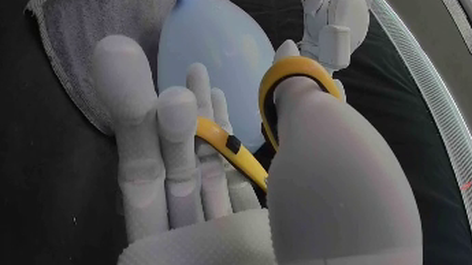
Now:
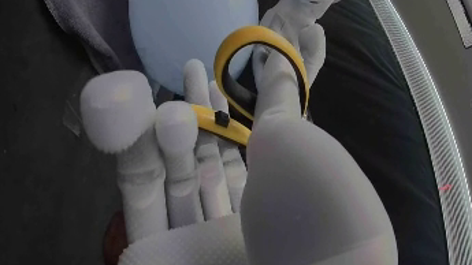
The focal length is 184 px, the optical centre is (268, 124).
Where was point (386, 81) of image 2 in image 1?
[397, 90]
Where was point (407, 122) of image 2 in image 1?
[421, 127]
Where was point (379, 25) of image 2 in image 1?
[384, 34]
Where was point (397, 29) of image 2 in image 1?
[401, 35]
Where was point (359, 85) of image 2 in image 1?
[371, 100]
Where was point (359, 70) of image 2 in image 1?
[369, 85]
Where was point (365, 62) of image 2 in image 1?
[375, 75]
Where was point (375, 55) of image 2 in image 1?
[383, 66]
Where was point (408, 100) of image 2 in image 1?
[420, 104]
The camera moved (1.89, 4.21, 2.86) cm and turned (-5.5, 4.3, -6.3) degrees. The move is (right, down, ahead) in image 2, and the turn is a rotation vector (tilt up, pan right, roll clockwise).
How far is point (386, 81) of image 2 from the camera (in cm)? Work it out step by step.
Same point in image 1: (397, 90)
Lens distortion: too large to triangulate
Estimated depth ≈ 126.9 cm
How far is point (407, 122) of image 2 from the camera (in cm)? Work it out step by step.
Same point in image 1: (421, 127)
Lens distortion: too large to triangulate
Estimated depth ≈ 116.4 cm
